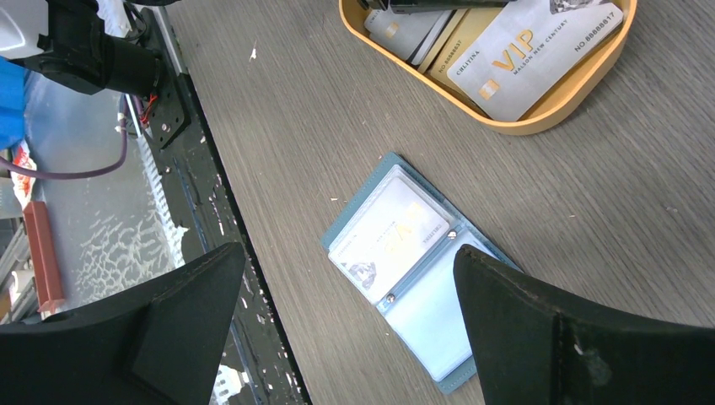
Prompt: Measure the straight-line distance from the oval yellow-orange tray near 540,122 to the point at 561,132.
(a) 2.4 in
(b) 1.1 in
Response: b

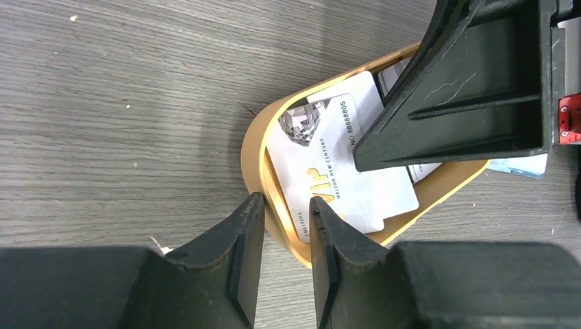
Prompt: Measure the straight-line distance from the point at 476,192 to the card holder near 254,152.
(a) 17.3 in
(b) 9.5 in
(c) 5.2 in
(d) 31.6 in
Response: b

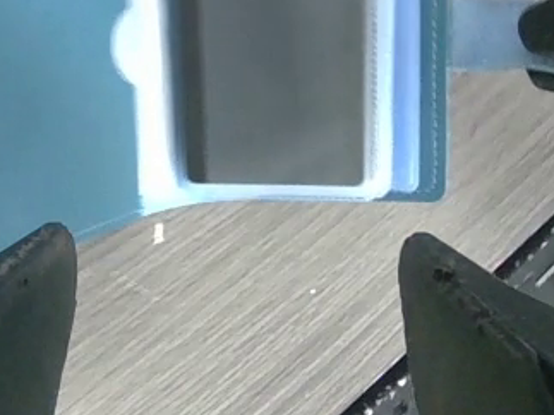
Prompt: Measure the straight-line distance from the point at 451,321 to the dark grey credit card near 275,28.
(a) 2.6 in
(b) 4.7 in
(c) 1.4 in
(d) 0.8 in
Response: b

